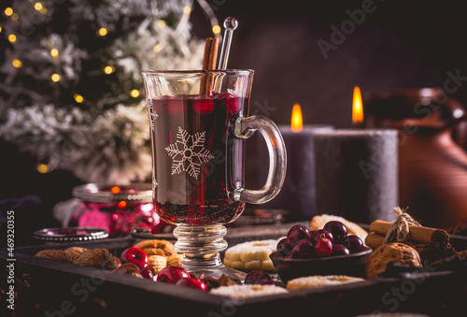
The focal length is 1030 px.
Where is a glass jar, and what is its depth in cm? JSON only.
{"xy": [117, 208], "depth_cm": 97.6}
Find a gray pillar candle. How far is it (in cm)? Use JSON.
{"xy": [297, 173], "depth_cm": 105.7}
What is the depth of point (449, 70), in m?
1.301
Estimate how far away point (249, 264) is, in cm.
77.3
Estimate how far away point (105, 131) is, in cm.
115.2
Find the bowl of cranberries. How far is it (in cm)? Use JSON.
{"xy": [319, 252], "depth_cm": 69.8}
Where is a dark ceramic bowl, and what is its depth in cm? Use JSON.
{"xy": [321, 266], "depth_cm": 69.3}
